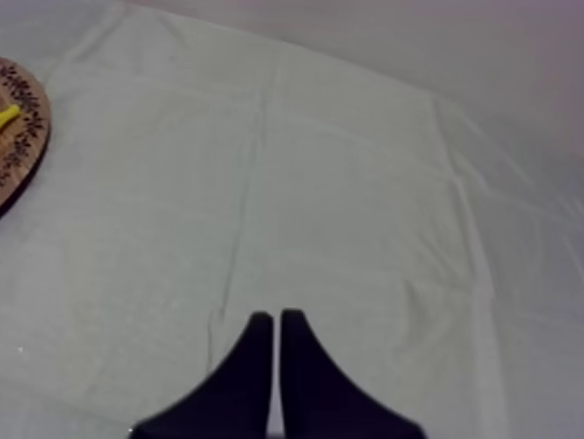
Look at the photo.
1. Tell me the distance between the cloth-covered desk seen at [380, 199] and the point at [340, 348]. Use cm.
16.6 cm
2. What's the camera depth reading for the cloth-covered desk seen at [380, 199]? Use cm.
41.6 cm
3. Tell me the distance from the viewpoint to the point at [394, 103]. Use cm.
55.9 cm
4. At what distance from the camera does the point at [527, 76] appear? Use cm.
58.0 cm
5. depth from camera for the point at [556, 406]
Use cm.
29.5 cm
